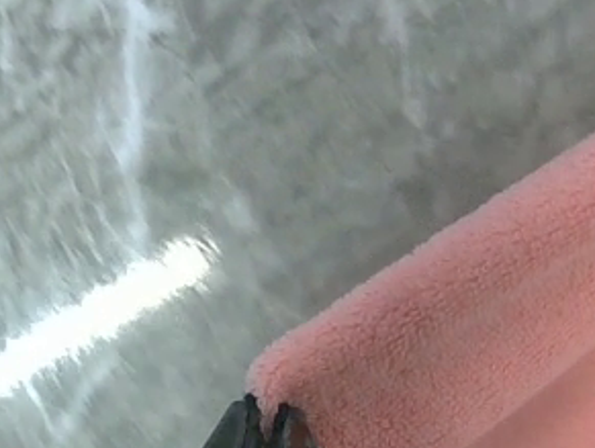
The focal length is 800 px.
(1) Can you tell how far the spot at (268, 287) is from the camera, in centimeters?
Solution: Close to 21.3 centimeters.
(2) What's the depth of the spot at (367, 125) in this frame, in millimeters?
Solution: 216 millimeters, roughly.
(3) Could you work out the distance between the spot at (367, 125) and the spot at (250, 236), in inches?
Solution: I get 1.7 inches.
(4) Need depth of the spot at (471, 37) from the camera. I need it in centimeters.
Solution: The spot at (471, 37) sits about 21.8 centimeters away.
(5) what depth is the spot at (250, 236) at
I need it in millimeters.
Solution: I'd estimate 214 millimeters.
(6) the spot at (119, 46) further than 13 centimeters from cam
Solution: yes
